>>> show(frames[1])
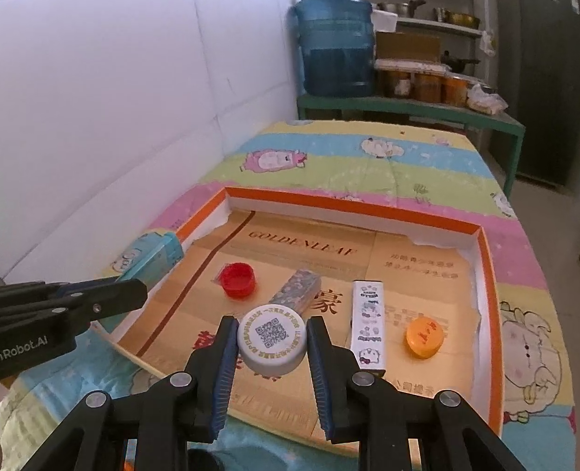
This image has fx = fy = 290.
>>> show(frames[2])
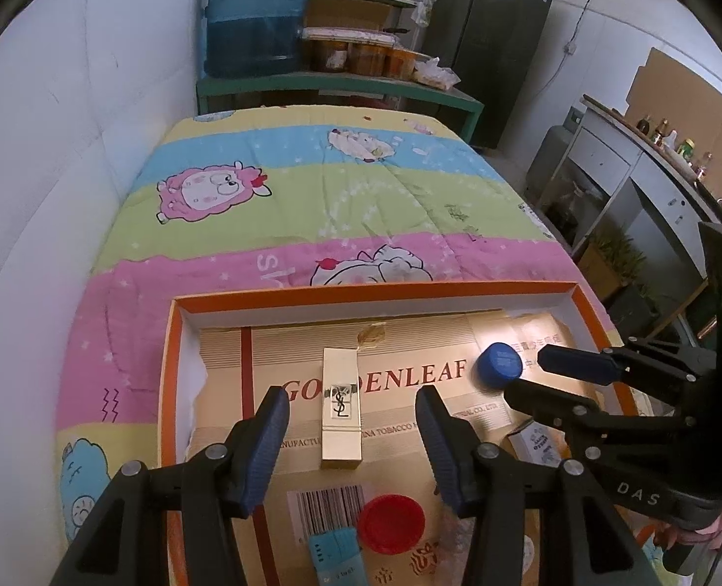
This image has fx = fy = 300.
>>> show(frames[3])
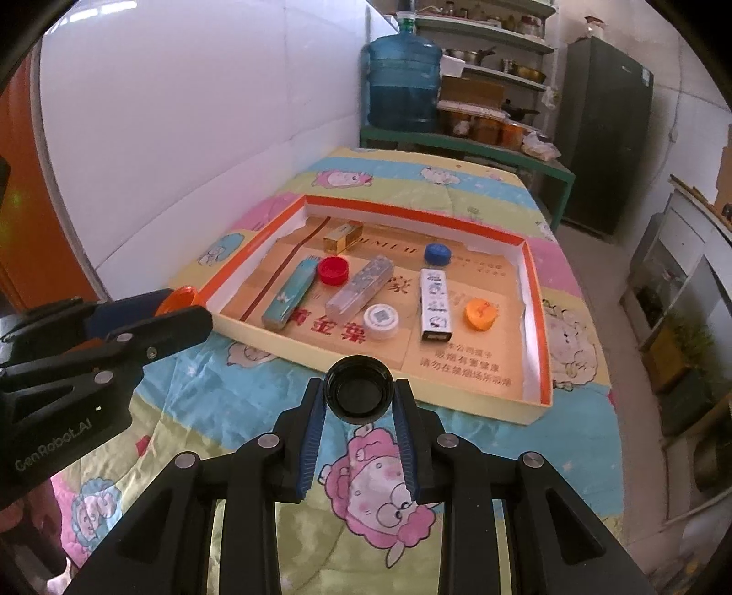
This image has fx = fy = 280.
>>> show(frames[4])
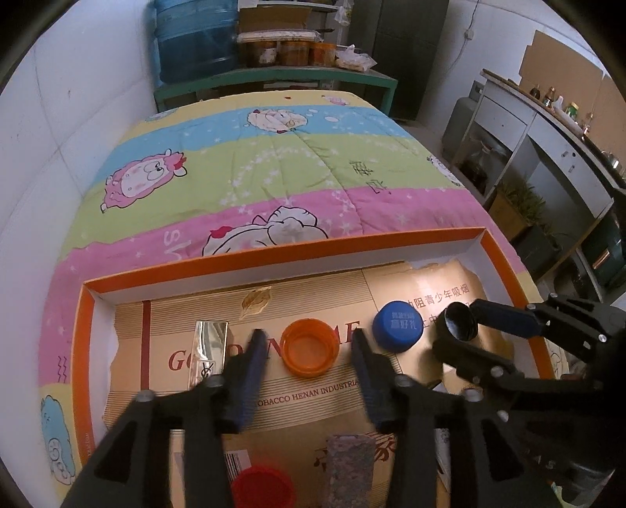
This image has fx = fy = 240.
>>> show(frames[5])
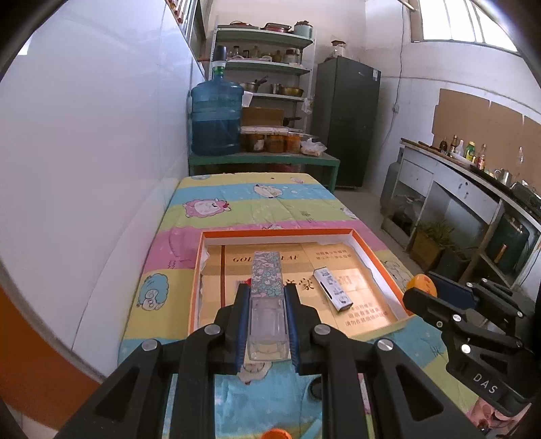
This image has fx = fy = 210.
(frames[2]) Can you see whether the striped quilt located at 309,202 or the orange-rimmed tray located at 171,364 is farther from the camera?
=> the striped quilt
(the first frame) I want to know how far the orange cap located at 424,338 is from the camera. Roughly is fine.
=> 180 mm
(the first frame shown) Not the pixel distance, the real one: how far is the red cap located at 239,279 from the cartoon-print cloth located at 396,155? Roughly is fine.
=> 376 mm
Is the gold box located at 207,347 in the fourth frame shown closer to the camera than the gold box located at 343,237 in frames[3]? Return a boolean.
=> true
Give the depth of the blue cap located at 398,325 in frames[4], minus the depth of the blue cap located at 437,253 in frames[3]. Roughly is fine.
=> -169 mm
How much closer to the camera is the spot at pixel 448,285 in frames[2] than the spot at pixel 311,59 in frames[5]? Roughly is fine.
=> 1397 mm
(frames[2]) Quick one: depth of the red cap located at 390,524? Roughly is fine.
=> 105 mm
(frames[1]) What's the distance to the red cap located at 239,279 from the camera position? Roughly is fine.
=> 242 mm
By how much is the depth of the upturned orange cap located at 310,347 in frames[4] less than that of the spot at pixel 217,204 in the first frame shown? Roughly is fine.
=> 211 mm
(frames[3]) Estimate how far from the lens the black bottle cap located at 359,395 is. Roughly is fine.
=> 118 mm
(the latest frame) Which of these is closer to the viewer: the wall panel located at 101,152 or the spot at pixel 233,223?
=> the wall panel located at 101,152
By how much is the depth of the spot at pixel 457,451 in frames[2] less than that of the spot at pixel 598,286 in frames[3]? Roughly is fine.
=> 1045 mm
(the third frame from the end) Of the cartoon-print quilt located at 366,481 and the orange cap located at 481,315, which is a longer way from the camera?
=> the orange cap
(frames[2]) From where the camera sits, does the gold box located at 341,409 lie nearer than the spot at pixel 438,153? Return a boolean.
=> true
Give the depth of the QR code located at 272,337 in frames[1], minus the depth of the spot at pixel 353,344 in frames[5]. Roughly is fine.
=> 40 mm
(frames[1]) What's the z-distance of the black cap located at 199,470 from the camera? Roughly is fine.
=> 121 mm
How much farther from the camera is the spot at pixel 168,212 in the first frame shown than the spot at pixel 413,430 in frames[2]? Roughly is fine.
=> 237 mm
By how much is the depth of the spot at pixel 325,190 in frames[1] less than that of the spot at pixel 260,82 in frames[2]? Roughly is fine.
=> 198 mm
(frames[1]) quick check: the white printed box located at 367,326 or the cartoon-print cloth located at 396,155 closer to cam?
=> the white printed box
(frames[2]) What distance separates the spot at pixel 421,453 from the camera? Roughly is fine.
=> 138 mm
